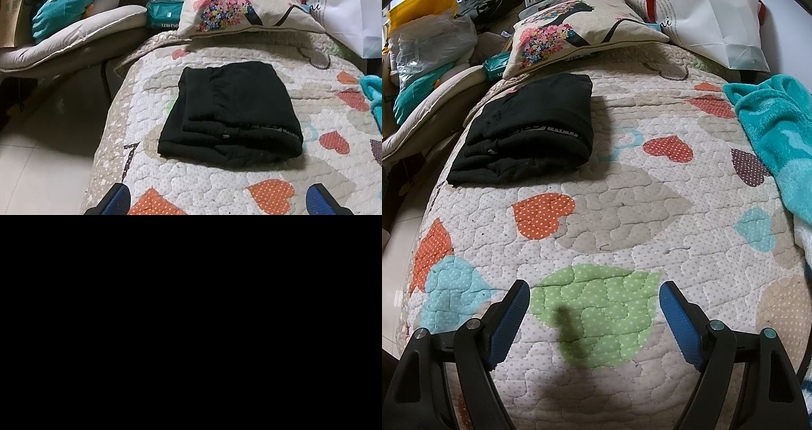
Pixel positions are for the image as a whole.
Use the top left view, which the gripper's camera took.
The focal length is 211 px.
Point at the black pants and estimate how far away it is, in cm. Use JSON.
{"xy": [233, 112], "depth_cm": 26.0}
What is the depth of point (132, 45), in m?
0.509
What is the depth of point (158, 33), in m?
0.539
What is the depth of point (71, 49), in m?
0.421
